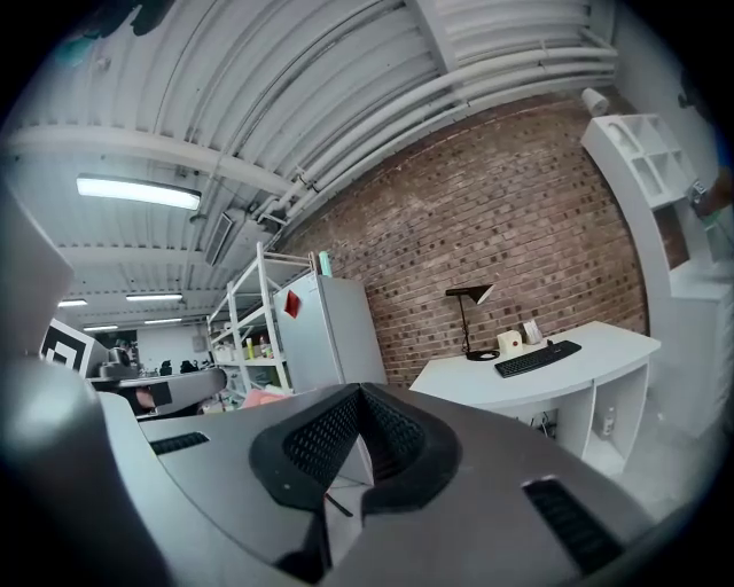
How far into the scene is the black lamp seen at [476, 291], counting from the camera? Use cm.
87 centimetres
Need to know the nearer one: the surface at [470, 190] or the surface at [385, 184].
The surface at [470, 190]
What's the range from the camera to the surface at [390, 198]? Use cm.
131 centimetres
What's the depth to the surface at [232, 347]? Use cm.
209 centimetres
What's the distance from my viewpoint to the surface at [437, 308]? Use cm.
116 centimetres
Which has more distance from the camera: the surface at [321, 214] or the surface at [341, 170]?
The surface at [321, 214]
